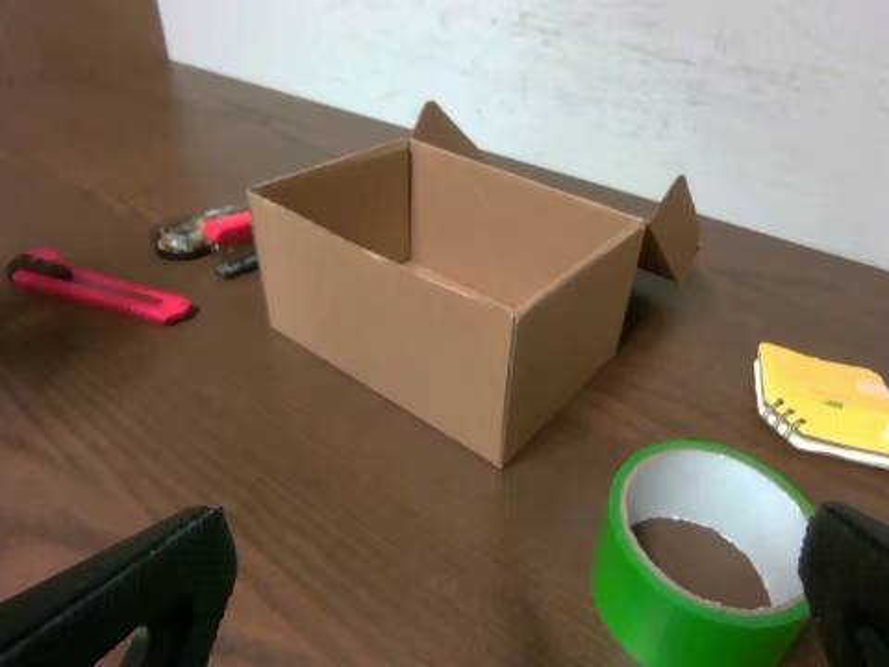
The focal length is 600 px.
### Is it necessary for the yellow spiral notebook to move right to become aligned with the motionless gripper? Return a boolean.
False

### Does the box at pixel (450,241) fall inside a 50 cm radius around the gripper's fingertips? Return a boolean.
True

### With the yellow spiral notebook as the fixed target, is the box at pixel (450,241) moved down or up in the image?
Down

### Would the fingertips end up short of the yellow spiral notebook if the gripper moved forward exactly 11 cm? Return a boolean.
True

